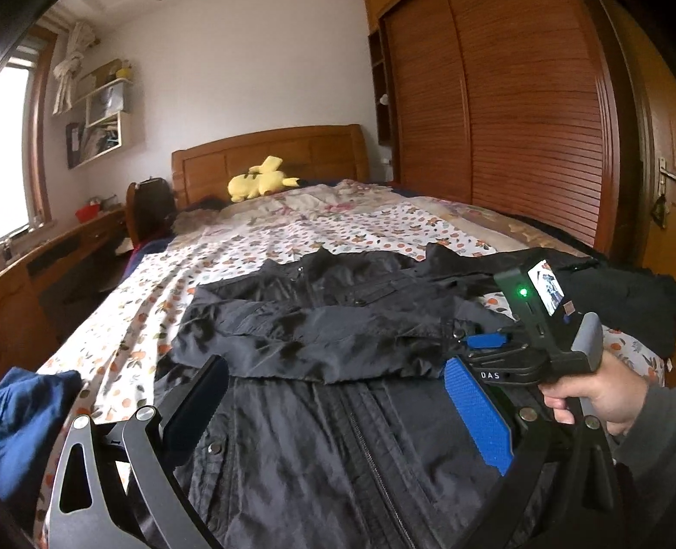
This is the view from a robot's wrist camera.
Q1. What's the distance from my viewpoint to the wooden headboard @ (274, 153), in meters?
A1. 1.791 meters

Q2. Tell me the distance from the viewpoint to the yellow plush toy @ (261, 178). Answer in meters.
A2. 1.655 meters

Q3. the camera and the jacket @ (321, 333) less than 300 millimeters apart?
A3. No

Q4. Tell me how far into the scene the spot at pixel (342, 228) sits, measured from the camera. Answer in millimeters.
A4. 991 millimeters

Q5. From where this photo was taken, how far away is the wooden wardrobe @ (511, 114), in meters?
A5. 0.739 meters

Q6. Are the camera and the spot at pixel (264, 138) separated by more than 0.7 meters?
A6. Yes

